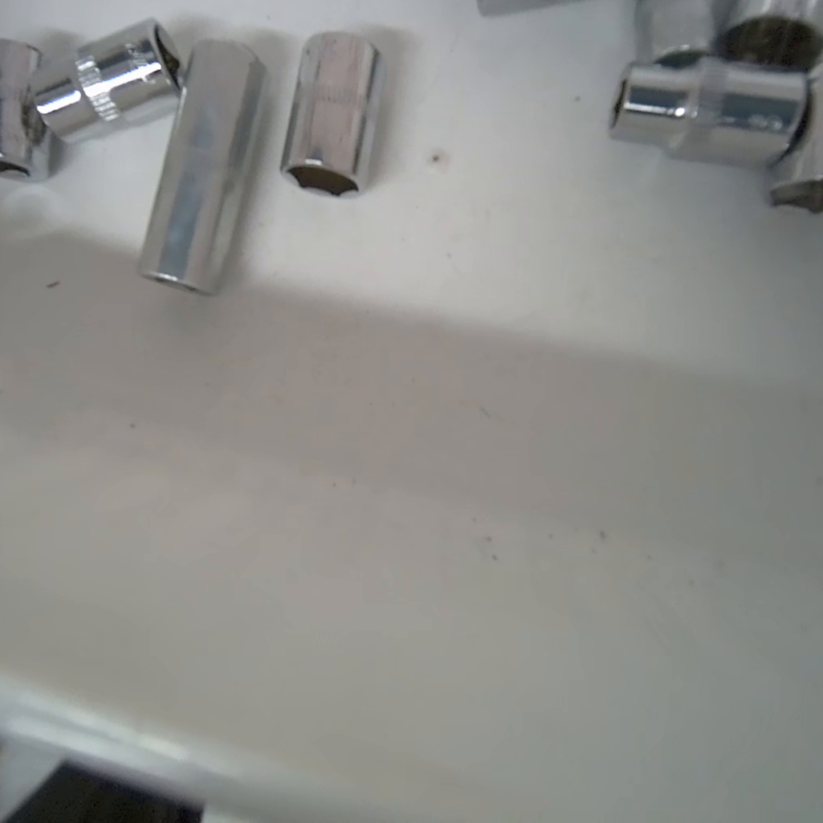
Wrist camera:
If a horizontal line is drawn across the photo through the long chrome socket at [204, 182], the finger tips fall below it.
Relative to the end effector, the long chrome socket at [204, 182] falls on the left.
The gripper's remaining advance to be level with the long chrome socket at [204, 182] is 5.1 cm.
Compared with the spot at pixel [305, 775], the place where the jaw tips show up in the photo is higher.
